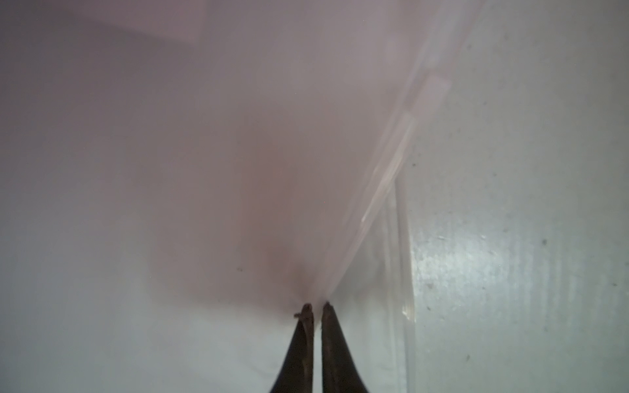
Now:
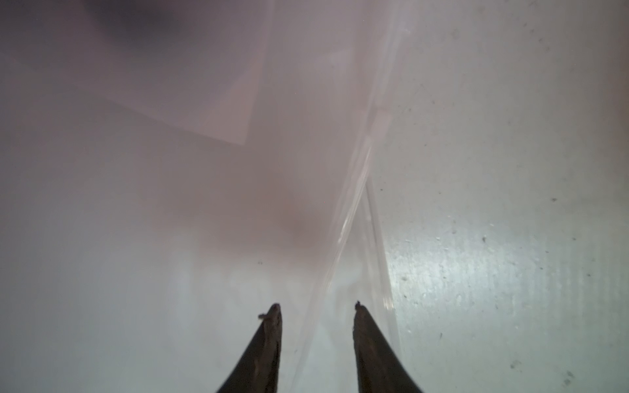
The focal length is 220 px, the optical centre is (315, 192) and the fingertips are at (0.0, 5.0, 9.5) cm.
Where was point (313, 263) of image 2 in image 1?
[318, 264]
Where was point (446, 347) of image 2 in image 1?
[472, 372]
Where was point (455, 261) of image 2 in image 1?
[501, 268]
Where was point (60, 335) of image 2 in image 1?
out of view
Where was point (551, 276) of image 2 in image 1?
[624, 296]
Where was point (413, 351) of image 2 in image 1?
[430, 374]
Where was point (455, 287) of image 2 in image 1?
[496, 300]
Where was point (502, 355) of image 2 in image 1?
[540, 386]
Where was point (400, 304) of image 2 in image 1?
[421, 318]
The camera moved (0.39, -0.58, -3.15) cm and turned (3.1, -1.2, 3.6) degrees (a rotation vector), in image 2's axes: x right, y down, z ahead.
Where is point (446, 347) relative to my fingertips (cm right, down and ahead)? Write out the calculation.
In image 1: (472, 372)
Lens distortion: small
Corrected for the turn = (472, 372) rotated by (-3.1, 1.2, -3.6) degrees = (499, 385)
Shift in x = 499 - 446 = 53 px
Pixels from centre = 499 - 315 = 184 px
Depth = (focal length * move right - pixels from centre * move ahead) / shift = (220 * 0.39 - 184 * (-3.15)) / 53 = (85.8 - (-579.6)) / 53 = 665.4 / 53 = 12.6 cm
Right of the camera: about 7.5 cm
Down from the camera: about 8.4 cm
Offset = (right, down, depth) - fingertips = (7.5, 8.4, 12.6) - (0.0, 5.0, 9.5) = (7.5, 3.4, 3.1) cm
Between the fingers? no
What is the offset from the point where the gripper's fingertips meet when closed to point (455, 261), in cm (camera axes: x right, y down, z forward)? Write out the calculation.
In image 1: (501, 268)
Lens distortion: small
Corrected for the turn = (501, 268) rotated by (-3.1, 1.2, -3.6) degrees = (518, 271)
Shift in x = 518 - 455 = 63 px
Pixels from centre = 518 - 315 = 203 px
Depth = (focal length * move right - pixels from centre * move ahead) / shift = (220 * 0.39 - 203 * (-3.15)) / 63 = (85.8 - (-639.45)) / 63 = 725.25 / 63 = 11.5 cm
Right of the camera: about 7.3 cm
Down from the camera: about 3.4 cm
Offset = (right, down, depth) - fingertips = (7.3, 3.4, 11.5) - (0.0, 5.0, 9.5) = (7.3, -1.6, 2.0) cm
Between the fingers? no
